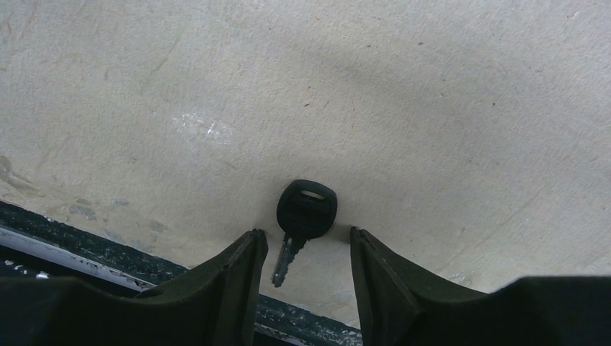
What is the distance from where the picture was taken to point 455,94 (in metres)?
0.126

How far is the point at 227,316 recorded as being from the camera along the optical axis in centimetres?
8.5

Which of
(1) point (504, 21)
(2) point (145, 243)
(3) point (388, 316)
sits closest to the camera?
(3) point (388, 316)

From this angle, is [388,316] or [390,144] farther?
[390,144]

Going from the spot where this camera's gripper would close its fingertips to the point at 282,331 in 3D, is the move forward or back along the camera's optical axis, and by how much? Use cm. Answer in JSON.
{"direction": "forward", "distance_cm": 2.9}

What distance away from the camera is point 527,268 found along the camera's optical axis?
6.22 inches

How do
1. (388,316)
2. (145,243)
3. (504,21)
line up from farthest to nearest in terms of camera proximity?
1. (145,243)
2. (504,21)
3. (388,316)

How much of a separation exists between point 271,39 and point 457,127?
0.275 ft

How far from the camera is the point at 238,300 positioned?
10.0 centimetres

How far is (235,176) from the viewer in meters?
0.142

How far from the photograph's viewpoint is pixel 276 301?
169mm

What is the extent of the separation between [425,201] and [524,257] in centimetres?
6.2

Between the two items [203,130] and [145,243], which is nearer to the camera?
[203,130]

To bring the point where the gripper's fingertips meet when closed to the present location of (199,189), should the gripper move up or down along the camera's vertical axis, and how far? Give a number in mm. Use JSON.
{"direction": "up", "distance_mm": 20}

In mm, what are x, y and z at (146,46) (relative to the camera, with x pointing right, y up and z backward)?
(-65, 51, -122)

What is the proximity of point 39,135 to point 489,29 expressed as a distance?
0.629 feet

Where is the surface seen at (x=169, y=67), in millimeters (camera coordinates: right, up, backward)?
(-57, 44, -124)

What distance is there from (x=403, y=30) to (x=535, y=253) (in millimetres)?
126

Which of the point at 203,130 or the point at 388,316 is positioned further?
the point at 203,130

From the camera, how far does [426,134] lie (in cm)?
13.3

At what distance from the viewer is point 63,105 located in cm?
13.1

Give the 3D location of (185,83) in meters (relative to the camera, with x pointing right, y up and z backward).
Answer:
(-0.051, 0.038, -0.127)

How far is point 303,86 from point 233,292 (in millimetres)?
81

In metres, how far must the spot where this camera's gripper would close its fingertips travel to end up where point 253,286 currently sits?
0.036

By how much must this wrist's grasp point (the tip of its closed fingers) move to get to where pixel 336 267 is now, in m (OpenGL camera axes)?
(0.015, -0.020, -0.011)

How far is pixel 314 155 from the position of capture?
13.7 centimetres
